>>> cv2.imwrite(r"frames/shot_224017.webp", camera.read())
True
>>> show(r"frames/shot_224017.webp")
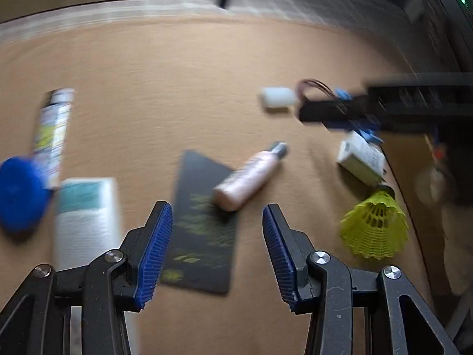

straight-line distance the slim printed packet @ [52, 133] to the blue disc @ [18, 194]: 53 mm
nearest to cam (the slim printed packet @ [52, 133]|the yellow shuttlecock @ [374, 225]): the slim printed packet
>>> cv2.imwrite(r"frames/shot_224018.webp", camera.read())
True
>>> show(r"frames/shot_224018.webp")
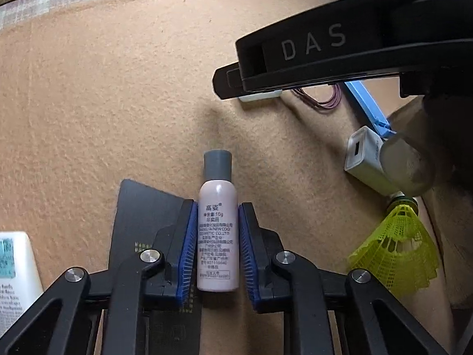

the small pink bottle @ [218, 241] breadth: 19 mm
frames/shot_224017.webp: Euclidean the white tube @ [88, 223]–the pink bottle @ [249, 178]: 111 mm
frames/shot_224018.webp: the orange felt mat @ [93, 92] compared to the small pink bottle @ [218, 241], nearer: the small pink bottle
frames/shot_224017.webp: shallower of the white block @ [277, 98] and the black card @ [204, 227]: the black card
